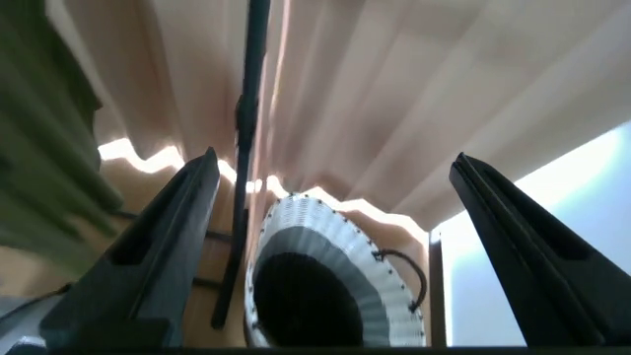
Between the surface at <545, 101> and the surface at <339, 144>, the one that lies farther from the camera is the surface at <339, 144>.
The surface at <300, 45> appears at a camera distance of 674 millimetres.
The surface at <438, 215> is at a depth of 1215 millimetres.
Measured from the camera, the surface at <353, 37> is 641 millimetres away.
Seen from the camera, the surface at <518, 166> lies at a depth of 892 millimetres.
In the real scene, the surface at <545, 101> and the surface at <438, 215> are separated by 587 millimetres, point to point.
